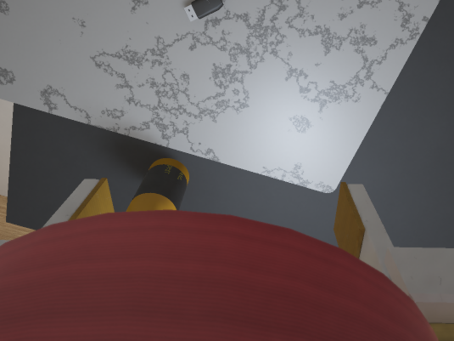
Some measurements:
How far ahead of your fingertips is the bottle, counting only the way the gripper faces? Use a full sentence.

Counting only the direction the gripper points, the bottle is ahead of the jaw tips by 21.3 cm.

do i go right to grab the bottle? Reply YES or NO.

NO.

how should the end effector move to reach the plug, relative to itself
Use a full sentence.

For the jaws to reach the plug, they need to travel 4.5 cm to the left, 3.9 cm up and 26.2 cm forward.

How far from the tips of my gripper is pixel <370, 60>? Use a full sentence.

From the fingertips, the distance to pixel <370, 60> comes to 30.4 cm.

